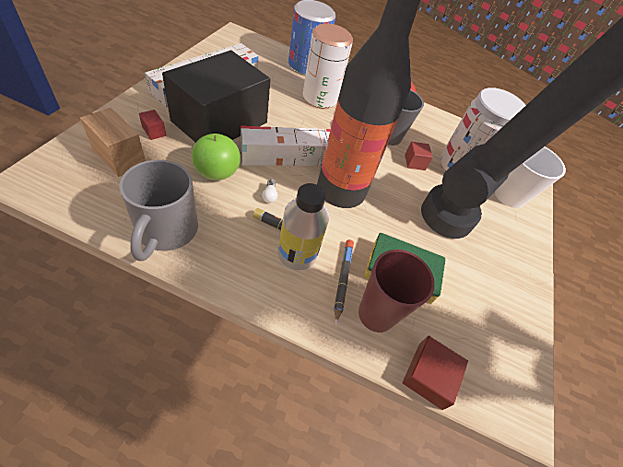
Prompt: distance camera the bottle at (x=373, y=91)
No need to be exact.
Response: ~0.38 meters.

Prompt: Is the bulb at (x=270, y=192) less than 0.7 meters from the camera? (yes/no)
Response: Yes.

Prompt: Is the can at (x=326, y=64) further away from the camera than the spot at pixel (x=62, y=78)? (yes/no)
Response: No.

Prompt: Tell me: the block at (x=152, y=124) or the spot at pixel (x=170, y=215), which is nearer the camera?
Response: The spot at pixel (x=170, y=215).

